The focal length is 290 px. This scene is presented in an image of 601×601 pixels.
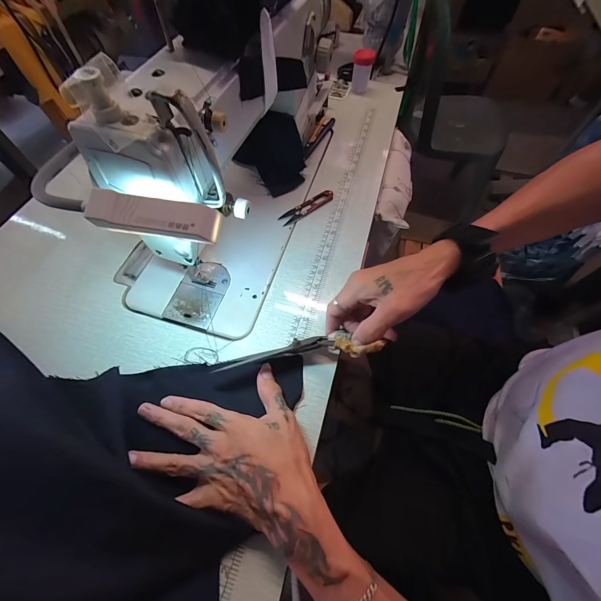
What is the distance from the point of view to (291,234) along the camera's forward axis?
44.6 cm

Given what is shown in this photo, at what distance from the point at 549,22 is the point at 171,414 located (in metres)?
2.899

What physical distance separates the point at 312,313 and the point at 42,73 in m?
1.261

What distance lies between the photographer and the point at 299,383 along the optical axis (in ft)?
1.104

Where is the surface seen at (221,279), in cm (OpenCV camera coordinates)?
(-11.0, -2.9, 40.4)

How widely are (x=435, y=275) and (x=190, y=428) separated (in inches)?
11.22

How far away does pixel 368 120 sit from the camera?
23.50 inches

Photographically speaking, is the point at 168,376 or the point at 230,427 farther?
the point at 168,376

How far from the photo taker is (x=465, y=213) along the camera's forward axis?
1471mm

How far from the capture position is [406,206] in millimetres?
536

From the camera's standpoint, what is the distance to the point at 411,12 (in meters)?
0.626

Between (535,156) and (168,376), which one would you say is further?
(535,156)

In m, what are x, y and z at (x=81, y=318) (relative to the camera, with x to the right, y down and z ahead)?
(-0.282, 0.023, 0.375)

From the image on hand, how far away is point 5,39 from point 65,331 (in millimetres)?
1087

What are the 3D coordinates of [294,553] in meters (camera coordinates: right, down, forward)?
(-0.005, 0.202, 0.232)

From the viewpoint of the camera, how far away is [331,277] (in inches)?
16.11

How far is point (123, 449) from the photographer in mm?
288

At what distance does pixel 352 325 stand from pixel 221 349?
0.161 meters

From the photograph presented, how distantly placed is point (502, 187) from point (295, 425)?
1783mm

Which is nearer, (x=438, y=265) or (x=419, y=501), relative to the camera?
(x=438, y=265)

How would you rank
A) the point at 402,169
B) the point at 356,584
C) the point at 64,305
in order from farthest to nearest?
the point at 402,169 → the point at 64,305 → the point at 356,584

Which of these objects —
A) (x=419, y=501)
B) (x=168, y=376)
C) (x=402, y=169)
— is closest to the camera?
(x=168, y=376)

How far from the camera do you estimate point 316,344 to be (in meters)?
0.327
